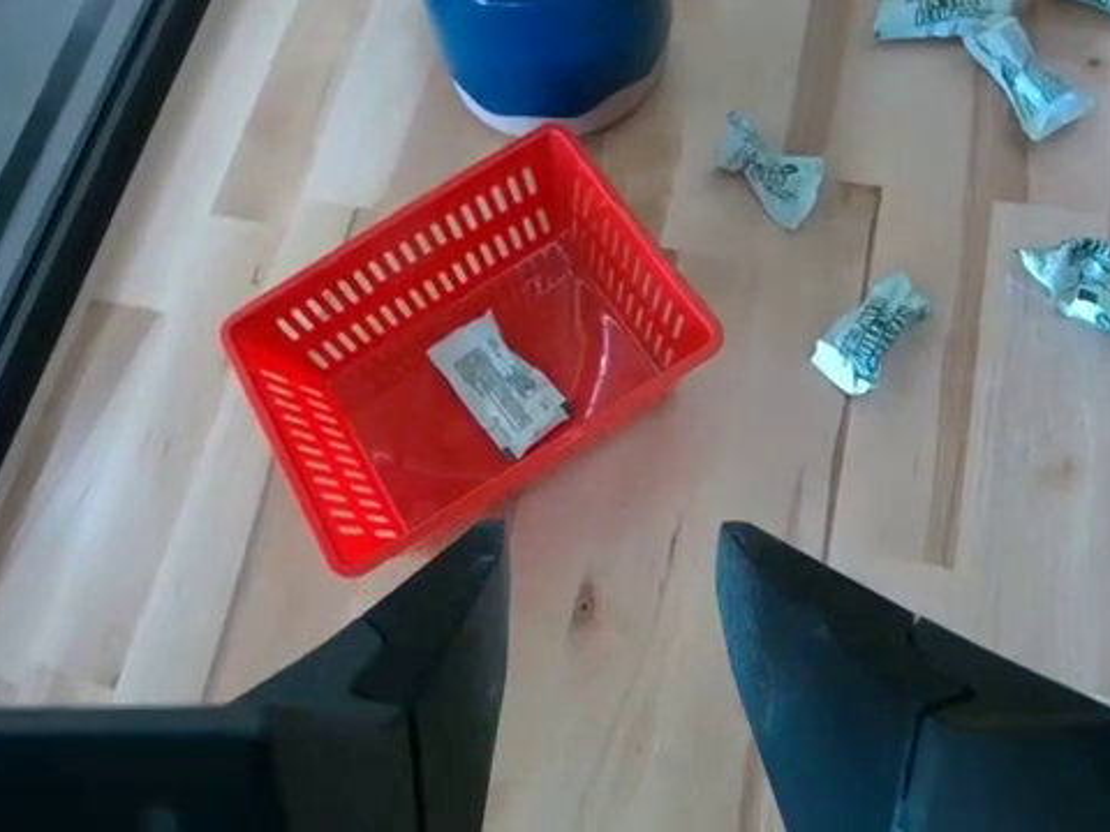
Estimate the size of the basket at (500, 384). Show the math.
Physical span ≈ 15.1 cm
Edge pixels: (280, 463), (646, 233)
Span in pixels = sqrt((646 - 280)^2 + (463 - 233)^2) = 432 px
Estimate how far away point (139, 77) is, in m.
0.377
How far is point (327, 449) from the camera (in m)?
0.291
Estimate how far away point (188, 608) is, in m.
0.309
